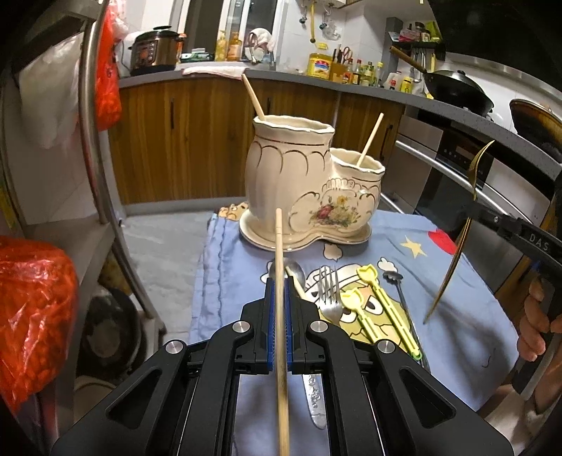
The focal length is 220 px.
Quick one: depth of pixel (215, 357)?
around 60 millimeters
what is distance of the crowded counter at (316, 81) to the camera
around 875 millimeters
Can you estimate how far the steel spoon at (299, 272) is from the blue cloth at (225, 267)?
around 82 millimeters
am i right that the steel fork at (330, 295) is further from camera than the wooden chopstick at (280, 253)
yes
Now find how far the steel fork at (330, 295) is from the cream ceramic utensil holder at (302, 196).
around 109 millimeters
how far is it the wooden chopstick at (280, 253) to the crowded counter at (316, 81)
around 1070 millimeters
Along the viewing direction, how far away is the cream ceramic utensil holder at (302, 196)?
around 207 millimeters
Am I right that the blue cloth at (225, 267) is closer to the camera than pixel (419, 209), or not?
yes
